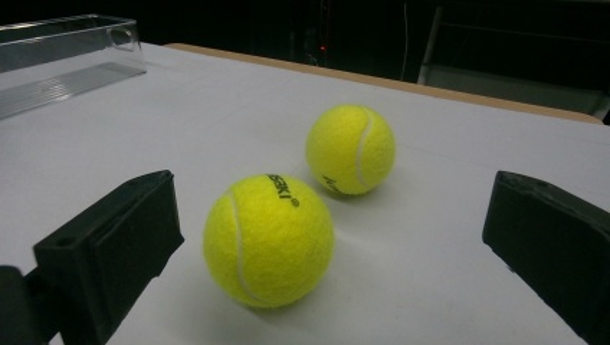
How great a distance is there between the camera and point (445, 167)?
0.28 m

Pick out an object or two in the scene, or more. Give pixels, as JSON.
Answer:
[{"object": "long clear plastic tray", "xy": [58, 58]}]

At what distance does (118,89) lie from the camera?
412 mm

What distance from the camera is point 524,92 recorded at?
1.31 m

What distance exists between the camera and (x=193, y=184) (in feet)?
0.82

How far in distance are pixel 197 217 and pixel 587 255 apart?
0.674 ft

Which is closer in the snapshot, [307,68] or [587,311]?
[587,311]

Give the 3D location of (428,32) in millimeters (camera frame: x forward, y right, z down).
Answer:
(1388, 551, -625)

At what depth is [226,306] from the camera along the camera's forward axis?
0.17 meters

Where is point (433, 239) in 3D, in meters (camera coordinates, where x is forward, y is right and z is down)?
(0.208, 0.086, 0.045)

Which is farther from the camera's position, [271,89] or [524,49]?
[524,49]

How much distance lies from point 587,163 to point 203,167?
1.156ft

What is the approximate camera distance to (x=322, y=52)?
174.7 centimetres

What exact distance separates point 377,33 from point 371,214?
1.50 m

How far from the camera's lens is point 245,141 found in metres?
0.31

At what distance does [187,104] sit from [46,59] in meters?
0.16

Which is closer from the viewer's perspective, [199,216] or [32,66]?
[199,216]

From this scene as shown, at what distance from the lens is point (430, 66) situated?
1.46 metres
